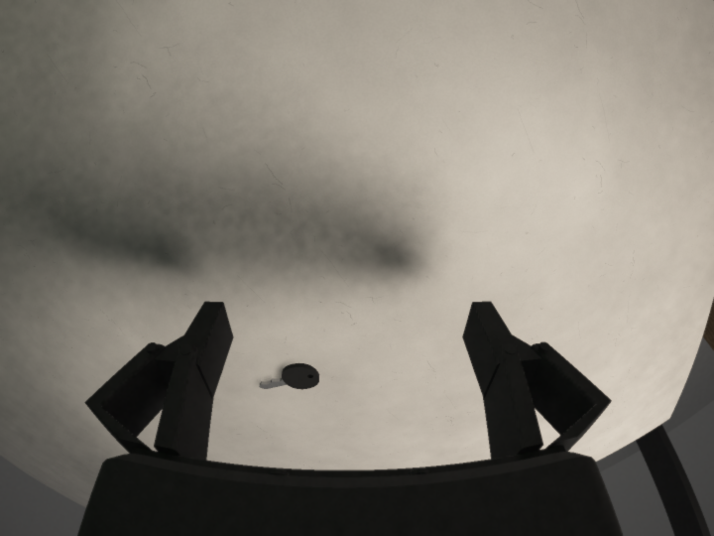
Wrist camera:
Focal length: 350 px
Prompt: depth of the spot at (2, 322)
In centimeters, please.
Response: 19.3 cm

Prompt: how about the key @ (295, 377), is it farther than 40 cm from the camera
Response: no

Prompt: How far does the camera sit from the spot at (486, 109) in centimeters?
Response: 12.7 cm

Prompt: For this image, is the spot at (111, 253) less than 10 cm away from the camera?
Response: no

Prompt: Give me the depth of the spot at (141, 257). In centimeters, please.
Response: 16.3 cm

